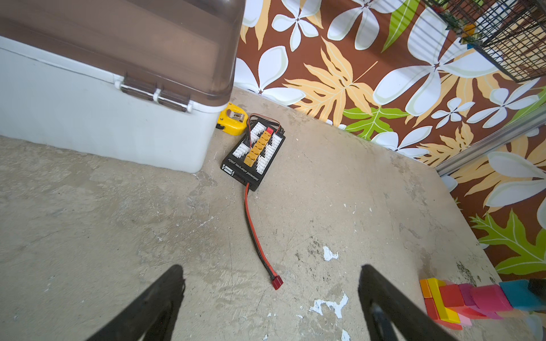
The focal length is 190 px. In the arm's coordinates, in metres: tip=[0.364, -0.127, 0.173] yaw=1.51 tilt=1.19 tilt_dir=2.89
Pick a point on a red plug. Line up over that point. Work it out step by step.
Red plug: pixel (277, 282)
Spot straight below the gripper: (208, 310)
Error right in the picture ≈ 0.080 m
Error up in the picture ≈ 0.028 m
Picture right, in the arm's axes = (cos(yaw), sin(yaw)) = (cos(1.51), sin(1.51)) = (0.061, 0.998)
Picture up, in the arm's axes = (-sin(yaw), cos(yaw)) = (-0.998, 0.061)
Move = error right × picture right + error up × picture up = 0.080 × (0.061, 0.998) + 0.028 × (-0.998, 0.061) = (-0.023, 0.082) m
Goal = tip + move = (0.364, -0.127) + (-0.023, 0.082) = (0.341, -0.045) m
Distance to move = √((-0.023)² + 0.082²) = 0.085 m
Lined up to begin with (within 0.02 m)? 0.085 ≥ 0.02, so no
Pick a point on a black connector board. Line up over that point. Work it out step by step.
Black connector board: pixel (247, 174)
Spot straight below the gripper: (208, 310)
Error right in the picture ≈ 0.025 m
Error up in the picture ≈ 0.166 m
Picture right, in the arm's axes = (cos(yaw), sin(yaw)) = (cos(1.51), sin(1.51)) = (0.061, 0.998)
Picture up, in the arm's axes = (-sin(yaw), cos(yaw)) = (-0.998, 0.061)
Move = error right × picture right + error up × picture up = 0.025 × (0.061, 0.998) + 0.166 × (-0.998, 0.061) = (-0.164, 0.035) m
Goal = tip + move = (0.364, -0.127) + (-0.164, 0.035) = (0.200, -0.092) m
Distance to move = √((-0.164)² + 0.035²) = 0.168 m
Lined up to begin with (within 0.02 m)? 0.168 ≥ 0.02, so no
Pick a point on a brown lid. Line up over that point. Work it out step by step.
Brown lid: pixel (167, 43)
Spot straight below the gripper: (208, 310)
Error right in the picture ≈ -0.089 m
Error up in the picture ≈ 0.137 m
Picture right, in the arm's axes = (cos(yaw), sin(yaw)) = (cos(1.51), sin(1.51)) = (0.061, 0.998)
Picture up, in the arm's axes = (-sin(yaw), cos(yaw)) = (-0.998, 0.061)
Move = error right × picture right + error up × picture up = -0.089 × (0.061, 0.998) + 0.137 × (-0.998, 0.061) = (-0.142, -0.080) m
Goal = tip + move = (0.364, -0.127) + (-0.142, -0.080) = (0.222, -0.207) m
Distance to move = √((-0.142)² + (-0.080)²) = 0.163 m
Lined up to begin with (within 0.02 m)? 0.163 ≥ 0.02, so no
